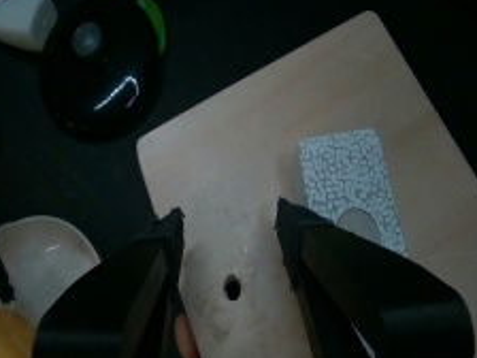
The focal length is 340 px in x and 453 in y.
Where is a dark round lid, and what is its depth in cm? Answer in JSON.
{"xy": [99, 75], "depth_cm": 29.2}
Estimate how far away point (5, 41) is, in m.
0.322
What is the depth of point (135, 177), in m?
0.281
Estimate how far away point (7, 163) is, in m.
0.290
